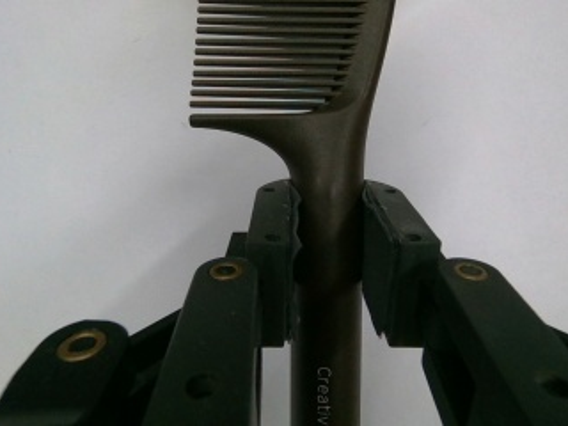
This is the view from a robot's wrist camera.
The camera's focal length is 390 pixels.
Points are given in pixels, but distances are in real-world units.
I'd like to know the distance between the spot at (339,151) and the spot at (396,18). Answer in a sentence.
The spot at (339,151) and the spot at (396,18) sit about 14.6 centimeters from each other.
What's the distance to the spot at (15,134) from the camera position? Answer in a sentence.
Seen from the camera, the spot at (15,134) lies at a depth of 17.4 centimeters.
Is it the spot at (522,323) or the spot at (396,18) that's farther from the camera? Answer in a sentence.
Of the pair the spot at (522,323) and the spot at (396,18), the one farther out is the spot at (396,18).
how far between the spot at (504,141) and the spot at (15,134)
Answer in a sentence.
The actual distance between the spot at (504,141) and the spot at (15,134) is close to 22.1 centimeters.
